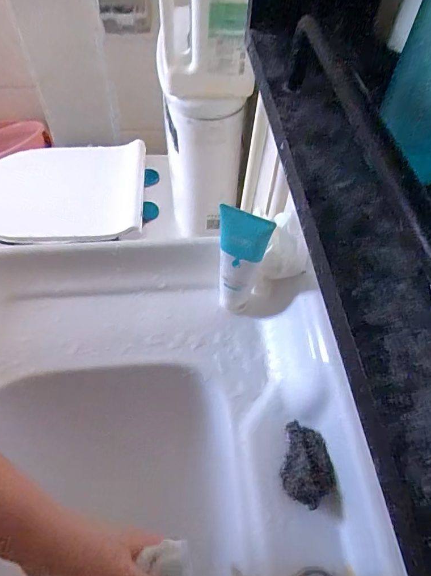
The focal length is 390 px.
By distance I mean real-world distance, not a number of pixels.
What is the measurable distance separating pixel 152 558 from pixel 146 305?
282mm

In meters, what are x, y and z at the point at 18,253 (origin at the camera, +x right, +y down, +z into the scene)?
(-0.253, -0.045, 0.507)

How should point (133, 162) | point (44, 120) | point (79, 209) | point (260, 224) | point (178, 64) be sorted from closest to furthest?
point (260, 224) → point (178, 64) → point (133, 162) → point (79, 209) → point (44, 120)

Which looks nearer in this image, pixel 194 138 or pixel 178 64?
pixel 178 64

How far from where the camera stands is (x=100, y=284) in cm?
52.9

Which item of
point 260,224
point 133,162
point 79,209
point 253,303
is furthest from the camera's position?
point 79,209

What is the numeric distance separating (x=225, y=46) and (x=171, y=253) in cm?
39.1

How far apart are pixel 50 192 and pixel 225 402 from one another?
1.260 m

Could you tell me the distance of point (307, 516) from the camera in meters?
0.373

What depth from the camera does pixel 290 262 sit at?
1.460ft

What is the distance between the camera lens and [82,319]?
0.507 meters

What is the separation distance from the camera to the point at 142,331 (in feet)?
1.636

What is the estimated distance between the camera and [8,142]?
74.55 inches

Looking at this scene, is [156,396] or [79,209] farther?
[79,209]

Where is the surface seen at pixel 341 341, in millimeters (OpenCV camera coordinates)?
(61, 26, 185)

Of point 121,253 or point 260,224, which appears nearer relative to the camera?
point 260,224

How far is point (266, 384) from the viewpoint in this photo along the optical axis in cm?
45.9

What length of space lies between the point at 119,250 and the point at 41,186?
1.078 metres

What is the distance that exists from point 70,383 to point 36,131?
5.816 feet

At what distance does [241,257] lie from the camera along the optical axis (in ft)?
1.428

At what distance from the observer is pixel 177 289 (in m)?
0.538

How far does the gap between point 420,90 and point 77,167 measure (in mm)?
1356

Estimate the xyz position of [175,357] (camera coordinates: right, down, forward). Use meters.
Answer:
(-0.049, 0.086, 0.480)
